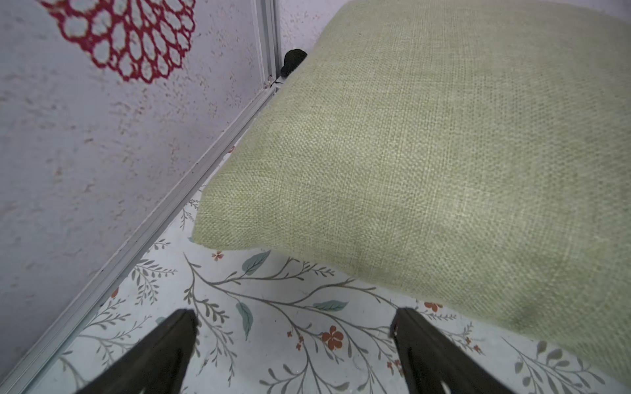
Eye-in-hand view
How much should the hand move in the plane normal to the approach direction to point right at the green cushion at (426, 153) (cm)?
6.2 centimeters to the right, 5.7 centimeters up.
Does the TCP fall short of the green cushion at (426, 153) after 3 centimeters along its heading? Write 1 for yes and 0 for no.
1
